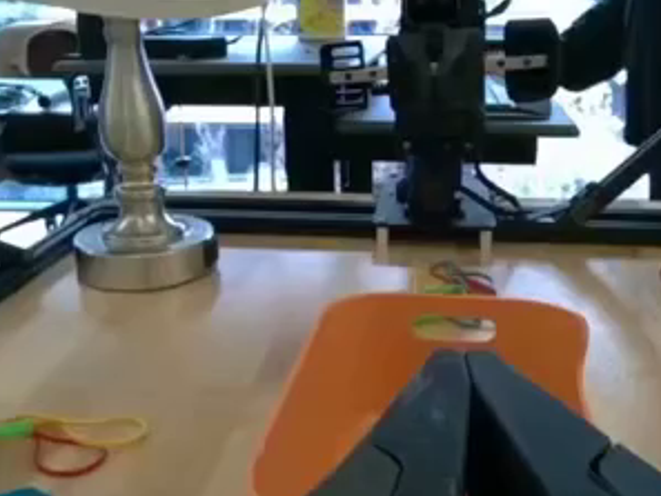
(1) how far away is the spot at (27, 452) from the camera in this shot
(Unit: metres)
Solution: I'd say 0.411 metres.
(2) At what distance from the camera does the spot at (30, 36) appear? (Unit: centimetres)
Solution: Close to 171.2 centimetres.
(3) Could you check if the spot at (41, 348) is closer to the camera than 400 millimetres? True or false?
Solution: False
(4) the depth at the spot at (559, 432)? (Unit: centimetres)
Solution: 7.5 centimetres.
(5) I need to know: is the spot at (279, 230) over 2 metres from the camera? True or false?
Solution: False
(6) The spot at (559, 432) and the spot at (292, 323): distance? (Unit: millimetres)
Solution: approx 495 millimetres
